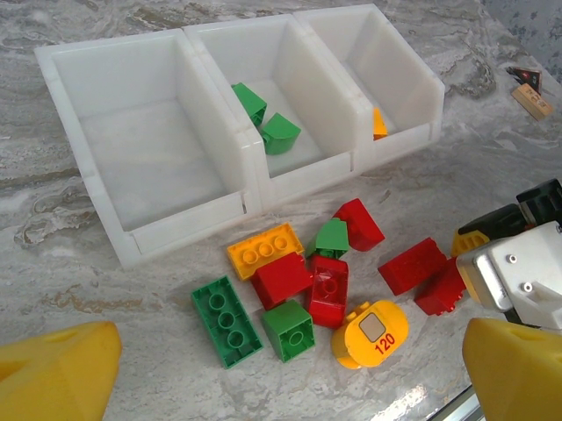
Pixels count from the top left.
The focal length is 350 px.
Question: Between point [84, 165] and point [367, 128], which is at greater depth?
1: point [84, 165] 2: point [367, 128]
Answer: 2: point [367, 128]

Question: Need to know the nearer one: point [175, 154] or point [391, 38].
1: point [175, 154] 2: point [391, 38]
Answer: 1: point [175, 154]

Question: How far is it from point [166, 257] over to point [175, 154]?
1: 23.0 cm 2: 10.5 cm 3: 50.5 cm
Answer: 2: 10.5 cm

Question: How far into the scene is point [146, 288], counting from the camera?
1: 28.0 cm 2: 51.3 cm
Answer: 1: 28.0 cm

